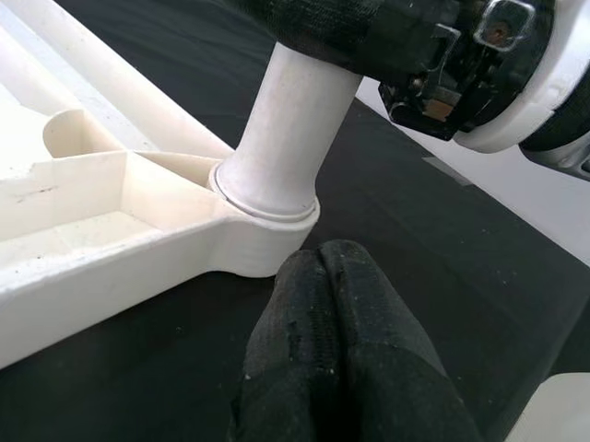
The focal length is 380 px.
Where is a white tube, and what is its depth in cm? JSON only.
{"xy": [306, 94], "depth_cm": 15.6}
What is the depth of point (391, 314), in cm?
6.6
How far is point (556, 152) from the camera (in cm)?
15.2
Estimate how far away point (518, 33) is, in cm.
11.9
